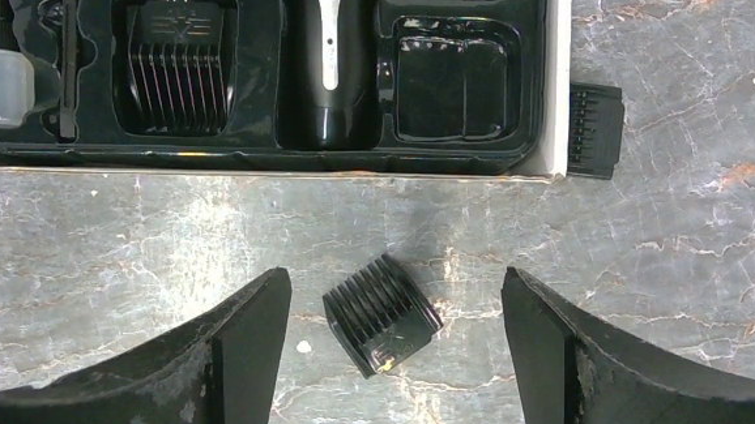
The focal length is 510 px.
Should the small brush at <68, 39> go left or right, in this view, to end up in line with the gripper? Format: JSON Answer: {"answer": "right"}
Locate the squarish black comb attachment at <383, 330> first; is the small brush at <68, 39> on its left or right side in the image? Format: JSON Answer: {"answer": "left"}
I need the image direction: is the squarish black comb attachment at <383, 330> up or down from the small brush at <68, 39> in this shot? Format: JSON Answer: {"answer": "down"}
